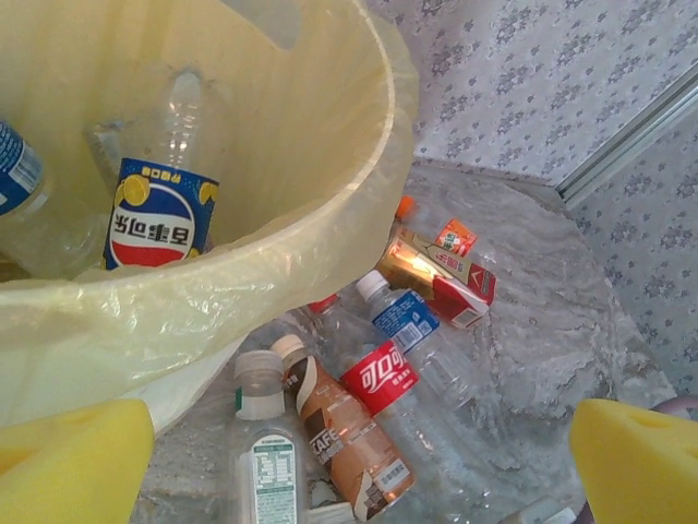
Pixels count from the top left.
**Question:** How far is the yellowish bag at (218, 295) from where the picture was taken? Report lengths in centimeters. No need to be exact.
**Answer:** about 10 cm

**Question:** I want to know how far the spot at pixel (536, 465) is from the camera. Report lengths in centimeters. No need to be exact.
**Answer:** about 46 cm

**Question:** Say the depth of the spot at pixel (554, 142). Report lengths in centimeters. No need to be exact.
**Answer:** about 74 cm

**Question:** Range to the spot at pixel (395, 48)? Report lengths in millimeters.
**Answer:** about 199 mm

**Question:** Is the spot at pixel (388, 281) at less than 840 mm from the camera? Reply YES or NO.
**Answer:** YES

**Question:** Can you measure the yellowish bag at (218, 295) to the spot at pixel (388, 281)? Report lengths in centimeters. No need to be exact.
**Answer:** about 40 cm

